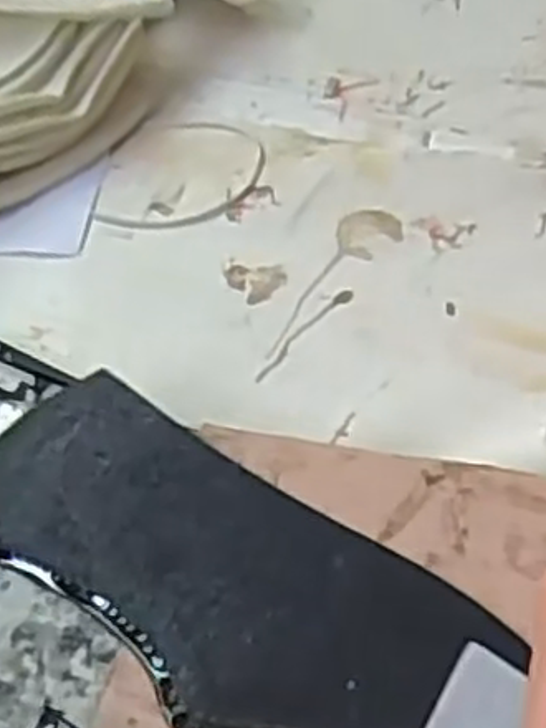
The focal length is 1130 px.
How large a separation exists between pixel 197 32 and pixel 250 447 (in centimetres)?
23.5

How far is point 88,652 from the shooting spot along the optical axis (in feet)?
1.016

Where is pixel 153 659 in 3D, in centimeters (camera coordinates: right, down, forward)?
(-3.3, 8.1, 30.4)

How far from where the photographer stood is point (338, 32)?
51.9 cm

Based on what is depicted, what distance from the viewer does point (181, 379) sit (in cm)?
40.5

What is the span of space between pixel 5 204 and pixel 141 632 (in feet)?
0.689

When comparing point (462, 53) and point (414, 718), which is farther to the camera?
point (462, 53)

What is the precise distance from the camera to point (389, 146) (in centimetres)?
46.9

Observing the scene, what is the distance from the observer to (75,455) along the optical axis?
350 millimetres

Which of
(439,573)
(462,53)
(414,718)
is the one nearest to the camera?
(414,718)

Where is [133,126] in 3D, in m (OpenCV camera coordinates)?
(-0.057, -0.095, 0.486)

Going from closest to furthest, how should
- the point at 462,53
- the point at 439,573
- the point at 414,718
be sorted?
the point at 414,718, the point at 439,573, the point at 462,53

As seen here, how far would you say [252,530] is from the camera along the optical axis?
32.8cm

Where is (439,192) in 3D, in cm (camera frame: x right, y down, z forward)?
(6.4, -6.4, 45.0)

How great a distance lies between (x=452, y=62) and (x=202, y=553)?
0.883ft

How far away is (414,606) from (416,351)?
119 millimetres

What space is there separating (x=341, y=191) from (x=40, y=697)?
0.236 m

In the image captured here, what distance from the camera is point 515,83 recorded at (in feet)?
1.619

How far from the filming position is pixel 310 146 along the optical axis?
1.549 feet

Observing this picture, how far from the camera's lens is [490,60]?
0.501 meters

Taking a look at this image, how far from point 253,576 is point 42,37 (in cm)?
25.0

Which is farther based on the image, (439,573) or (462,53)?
(462,53)
